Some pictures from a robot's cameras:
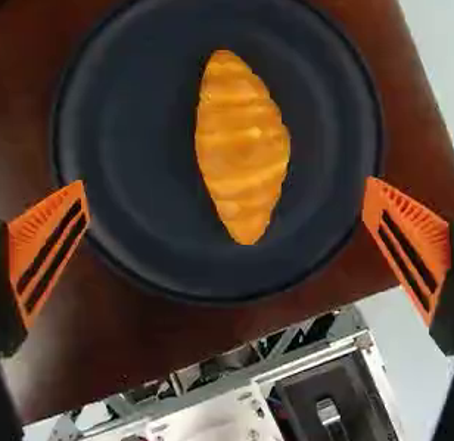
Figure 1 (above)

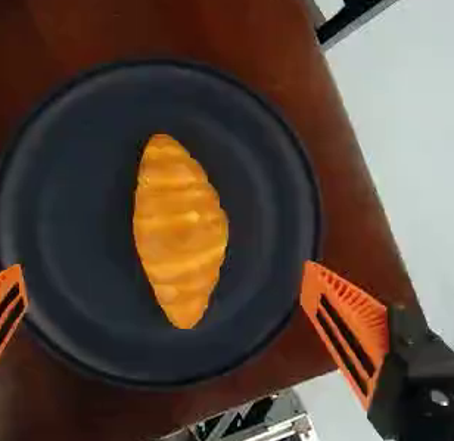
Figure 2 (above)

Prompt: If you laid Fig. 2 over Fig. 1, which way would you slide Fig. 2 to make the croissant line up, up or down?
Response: up

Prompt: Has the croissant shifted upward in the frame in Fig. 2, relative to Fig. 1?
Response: no

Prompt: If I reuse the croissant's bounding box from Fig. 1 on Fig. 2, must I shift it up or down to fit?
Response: down

